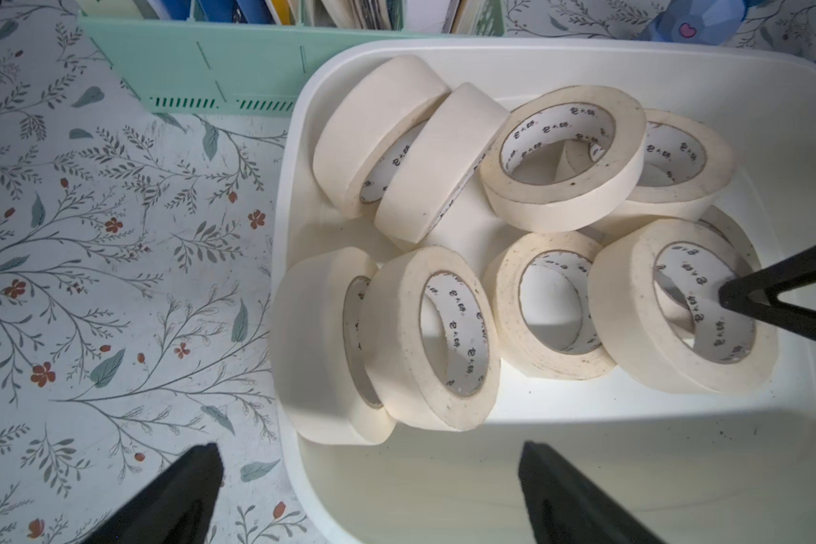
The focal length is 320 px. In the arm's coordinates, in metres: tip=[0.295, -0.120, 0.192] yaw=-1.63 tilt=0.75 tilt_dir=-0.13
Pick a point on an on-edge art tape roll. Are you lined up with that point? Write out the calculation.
On-edge art tape roll: pixel (333, 405)
Where the gripper would land if lowered vertically: (356, 423)
Error right in the picture ~ -0.013 m
Error up in the picture ~ 0.009 m
Picture right, in the arm's axes = (cos(yaw), sin(yaw)) = (cos(-1.63), sin(-1.63)) = (-0.059, -0.998)
Picture up, in the arm's axes = (-sin(yaw), cos(yaw)) = (0.998, -0.059)
Move = error right * picture right + error up * picture up = -0.013 * (-0.059, -0.998) + 0.009 * (0.998, -0.059) = (0.010, 0.012) m
New position = tip + move = (0.295, -0.120) + (0.010, 0.012) = (0.305, -0.108) m
Length of the move = sqrt(0.010**2 + 0.012**2) = 0.016 m
Lined up (within 0.02 m)? 0.016 < 0.02, so yes
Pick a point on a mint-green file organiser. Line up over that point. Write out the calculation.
Mint-green file organiser: pixel (212, 68)
Where the gripper would land if lowered vertically: (356, 423)
Error right in the picture ~ -0.120 m
Error up in the picture ~ 0.256 m
Picture right, in the arm's axes = (cos(yaw), sin(yaw)) = (cos(-1.63), sin(-1.63)) = (-0.059, -0.998)
Picture up, in the arm's axes = (-sin(yaw), cos(yaw)) = (0.998, -0.059)
Move = error right * picture right + error up * picture up = -0.120 * (-0.059, -0.998) + 0.256 * (0.998, -0.059) = (0.263, 0.105) m
New position = tip + move = (0.295, -0.120) + (0.263, 0.105) = (0.558, -0.015) m
Length of the move = sqrt(0.263**2 + 0.105**2) = 0.283 m
Lined up before moving (within 0.02 m)? 0.283 >= 0.02, so no
